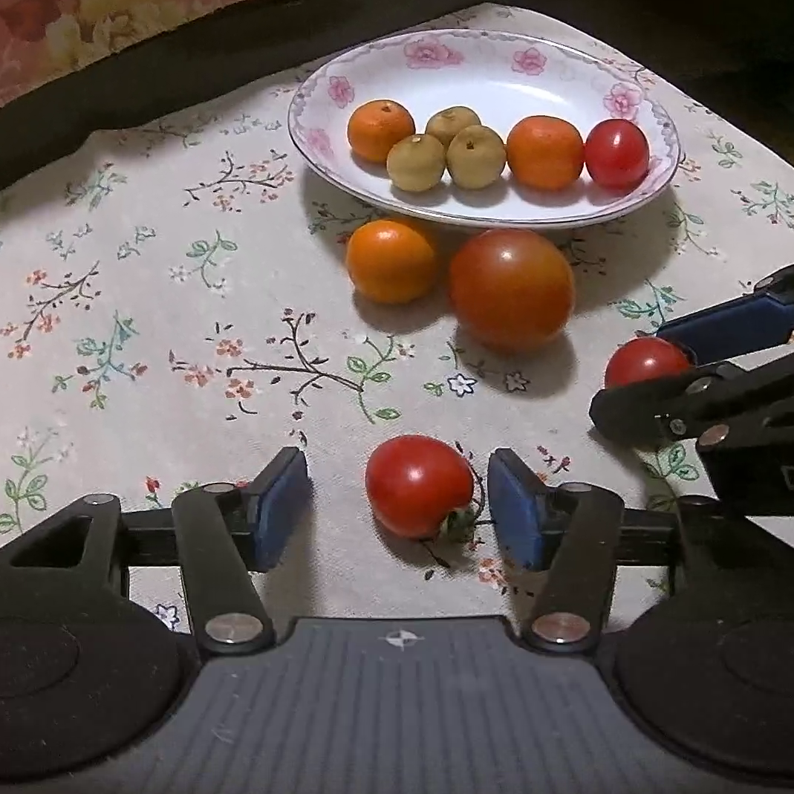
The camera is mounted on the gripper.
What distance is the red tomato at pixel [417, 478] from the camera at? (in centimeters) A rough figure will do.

About 14 centimeters.

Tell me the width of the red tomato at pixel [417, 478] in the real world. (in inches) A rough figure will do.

About 1 inch.

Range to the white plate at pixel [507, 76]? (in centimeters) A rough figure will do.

About 30 centimeters.

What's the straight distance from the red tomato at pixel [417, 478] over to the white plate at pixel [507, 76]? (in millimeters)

About 254 millimeters.

